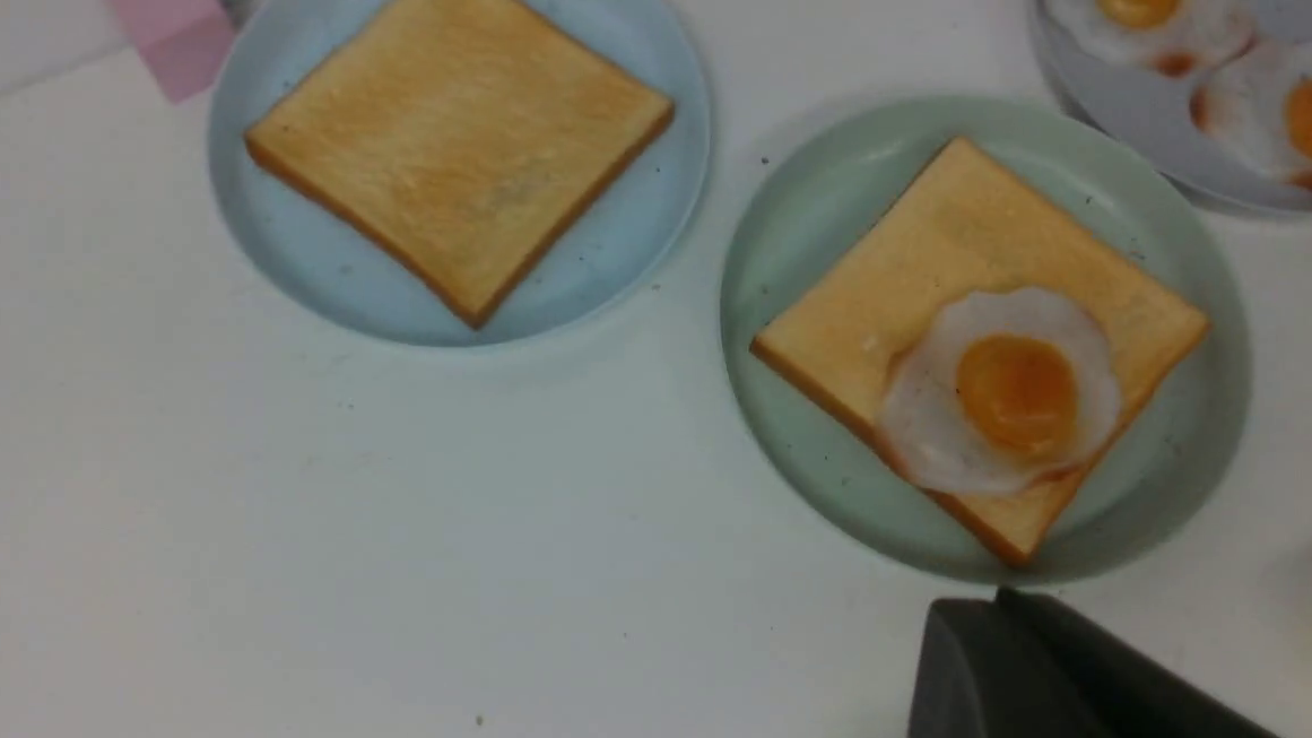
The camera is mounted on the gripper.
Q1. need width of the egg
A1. 8.6 cm

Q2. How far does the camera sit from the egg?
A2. 33.4 cm

